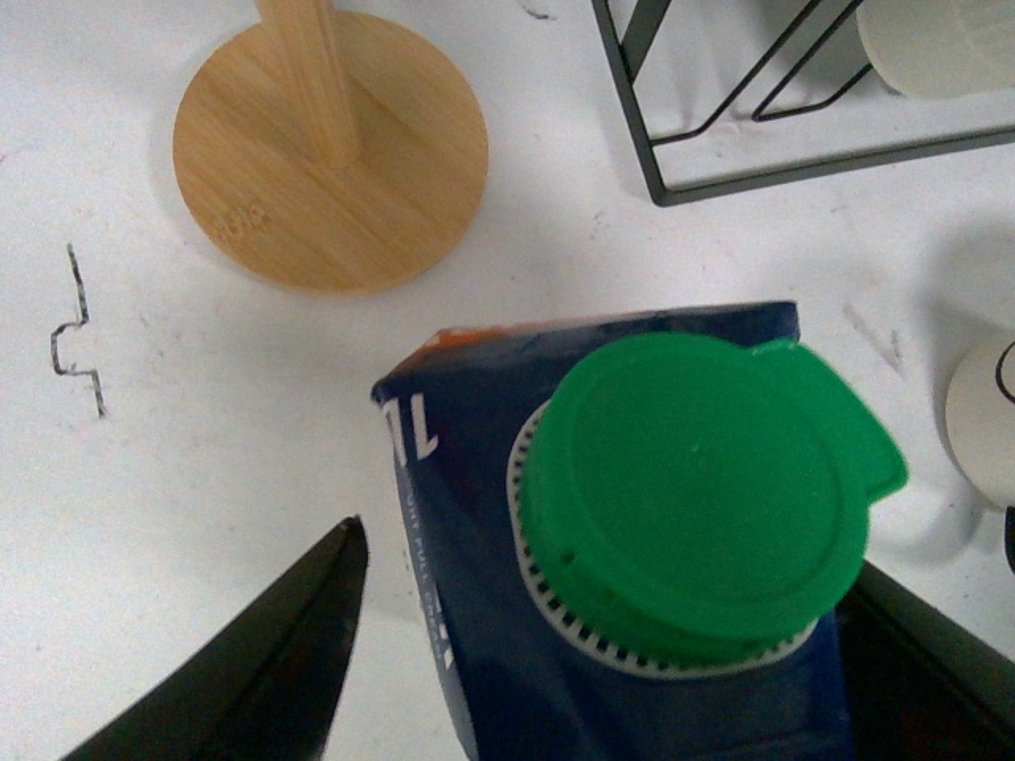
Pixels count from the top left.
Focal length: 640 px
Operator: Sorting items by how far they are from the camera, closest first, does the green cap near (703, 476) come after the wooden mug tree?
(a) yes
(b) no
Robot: (b)
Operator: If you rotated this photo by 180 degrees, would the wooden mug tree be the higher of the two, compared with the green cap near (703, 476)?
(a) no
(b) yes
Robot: (a)
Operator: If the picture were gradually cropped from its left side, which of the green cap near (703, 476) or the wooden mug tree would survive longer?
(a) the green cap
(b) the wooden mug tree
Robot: (a)
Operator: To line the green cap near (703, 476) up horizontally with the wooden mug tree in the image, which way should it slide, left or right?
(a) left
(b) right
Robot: (a)
